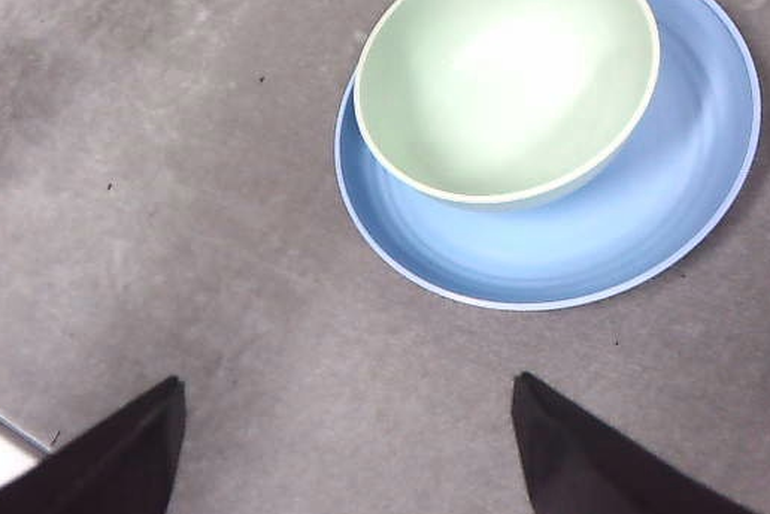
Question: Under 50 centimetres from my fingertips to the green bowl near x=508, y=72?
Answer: Yes.

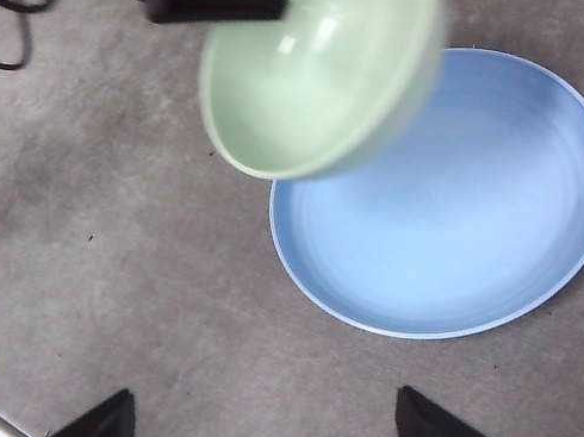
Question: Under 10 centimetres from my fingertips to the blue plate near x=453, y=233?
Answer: No.

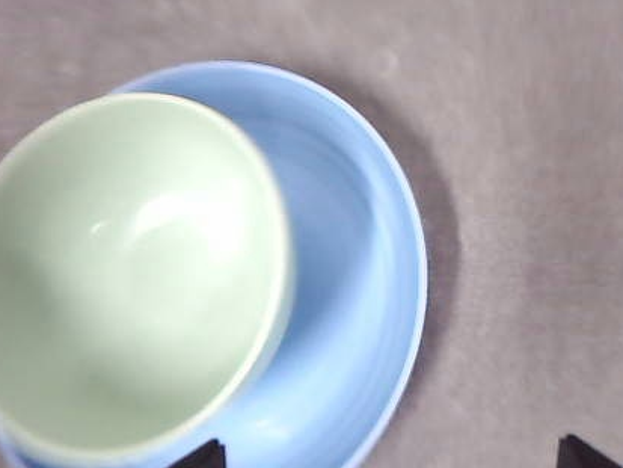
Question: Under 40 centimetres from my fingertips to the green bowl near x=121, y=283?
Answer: Yes.

